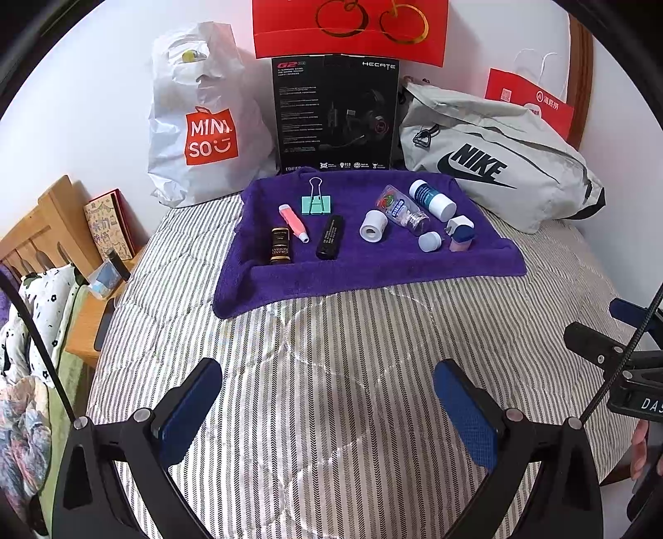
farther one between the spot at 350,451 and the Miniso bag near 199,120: The Miniso bag near 199,120
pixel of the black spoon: Black spoon not found
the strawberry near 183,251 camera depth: Strawberry not found
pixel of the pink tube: 293,223
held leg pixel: No held leg visible
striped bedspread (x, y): 331,373
